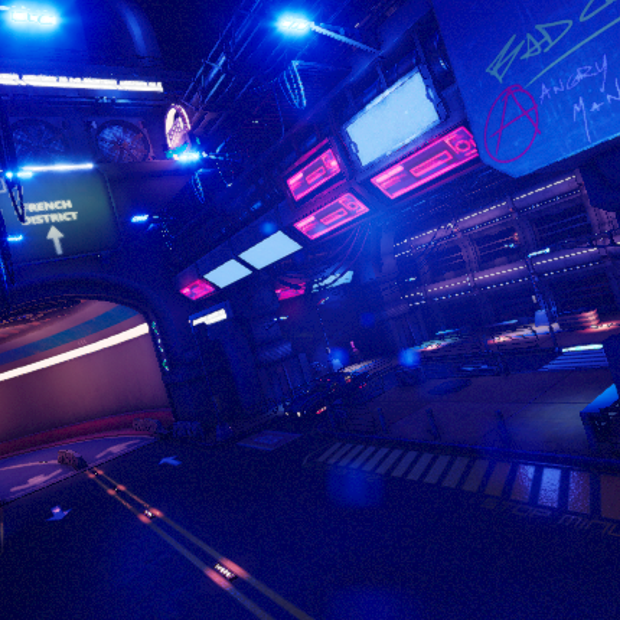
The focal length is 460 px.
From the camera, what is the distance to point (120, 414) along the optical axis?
4414 centimetres

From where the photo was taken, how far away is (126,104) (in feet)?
113

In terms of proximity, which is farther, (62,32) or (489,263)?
(62,32)

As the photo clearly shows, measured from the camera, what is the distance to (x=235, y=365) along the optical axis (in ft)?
101

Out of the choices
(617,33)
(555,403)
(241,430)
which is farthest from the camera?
(241,430)

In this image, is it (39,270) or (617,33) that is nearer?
(617,33)

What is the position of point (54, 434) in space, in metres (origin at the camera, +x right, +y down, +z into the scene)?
(-26.13, 12.60, 49.33)

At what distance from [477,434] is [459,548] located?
20.1 feet

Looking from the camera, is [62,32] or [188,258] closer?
[188,258]

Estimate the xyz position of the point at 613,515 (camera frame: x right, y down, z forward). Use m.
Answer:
(6.42, 4.30, 9.73)

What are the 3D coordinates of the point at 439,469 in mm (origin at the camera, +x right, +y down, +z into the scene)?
(4074, 4943, 14611)

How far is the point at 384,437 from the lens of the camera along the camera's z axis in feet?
61.0

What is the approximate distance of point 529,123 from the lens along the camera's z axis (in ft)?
32.8

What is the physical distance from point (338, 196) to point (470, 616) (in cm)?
1259

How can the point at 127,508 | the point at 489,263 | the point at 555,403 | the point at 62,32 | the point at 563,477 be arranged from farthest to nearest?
the point at 62,32, the point at 489,263, the point at 127,508, the point at 555,403, the point at 563,477

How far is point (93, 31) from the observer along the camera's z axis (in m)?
46.7

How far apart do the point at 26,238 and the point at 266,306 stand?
15.0m

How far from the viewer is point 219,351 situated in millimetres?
32829

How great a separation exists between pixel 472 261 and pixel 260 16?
75.5ft

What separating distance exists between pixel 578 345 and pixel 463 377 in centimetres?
609

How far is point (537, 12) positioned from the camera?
9.27m

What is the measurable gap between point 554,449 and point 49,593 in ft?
50.8

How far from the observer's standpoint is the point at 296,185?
1735 cm
